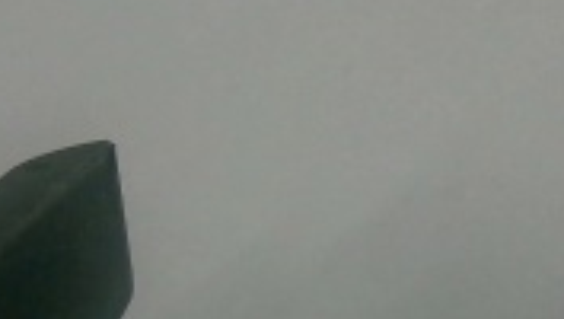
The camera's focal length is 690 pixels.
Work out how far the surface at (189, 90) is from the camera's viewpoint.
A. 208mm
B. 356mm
A
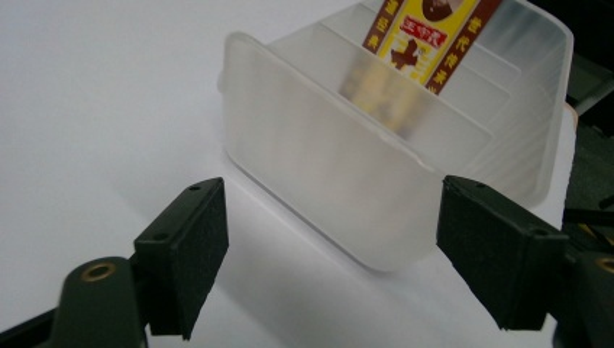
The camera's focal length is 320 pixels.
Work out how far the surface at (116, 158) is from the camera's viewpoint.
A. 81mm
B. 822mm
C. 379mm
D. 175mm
D
